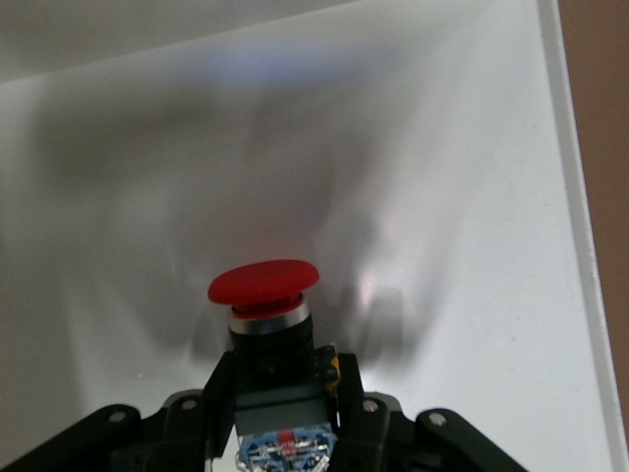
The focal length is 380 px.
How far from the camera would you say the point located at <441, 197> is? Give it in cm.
15.2

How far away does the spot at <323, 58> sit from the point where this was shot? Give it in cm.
14.9

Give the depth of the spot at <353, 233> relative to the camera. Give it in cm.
15.4

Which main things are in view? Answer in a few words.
Red-topped button, black gripper, glossy white surface

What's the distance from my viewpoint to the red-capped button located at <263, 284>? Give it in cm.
12.9

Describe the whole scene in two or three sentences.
A black robotic gripper holds a push button with a round red cap, a silver collar and a dark body, with a blue part at its lower end. Behind it is a glossy white surface with blurry reflections and a raised edge on the right. A strip of brown is visible beyond that edge.

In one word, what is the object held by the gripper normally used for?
Stopping

